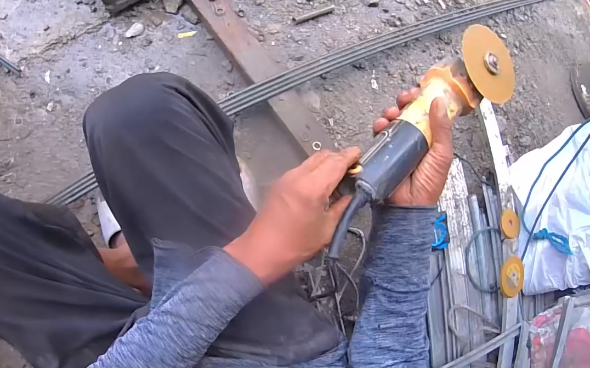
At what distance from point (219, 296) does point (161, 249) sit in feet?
0.290

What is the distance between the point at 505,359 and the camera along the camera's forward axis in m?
0.661

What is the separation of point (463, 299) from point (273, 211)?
706 mm

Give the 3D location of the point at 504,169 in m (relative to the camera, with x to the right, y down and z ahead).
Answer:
(0.578, -0.043, 0.800)

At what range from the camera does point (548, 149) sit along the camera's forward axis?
0.775 meters

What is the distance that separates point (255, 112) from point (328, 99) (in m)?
0.197

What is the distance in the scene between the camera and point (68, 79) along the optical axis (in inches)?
28.20

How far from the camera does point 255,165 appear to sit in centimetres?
77.3

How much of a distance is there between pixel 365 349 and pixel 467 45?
0.392 metres

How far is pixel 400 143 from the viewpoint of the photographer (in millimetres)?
341

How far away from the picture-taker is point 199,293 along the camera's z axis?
0.287 m

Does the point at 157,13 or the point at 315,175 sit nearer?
the point at 315,175

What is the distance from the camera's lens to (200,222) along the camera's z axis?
1.023ft

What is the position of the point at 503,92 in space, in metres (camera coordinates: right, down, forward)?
(0.265, -0.116, 0.355)

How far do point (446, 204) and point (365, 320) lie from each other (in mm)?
514

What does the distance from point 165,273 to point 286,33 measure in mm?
737

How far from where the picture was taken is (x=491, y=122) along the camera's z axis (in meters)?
0.829

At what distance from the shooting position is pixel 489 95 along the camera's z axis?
0.348m

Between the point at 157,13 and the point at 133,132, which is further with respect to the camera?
the point at 157,13

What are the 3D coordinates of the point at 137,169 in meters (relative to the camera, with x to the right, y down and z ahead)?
(-0.141, -0.014, 0.281)
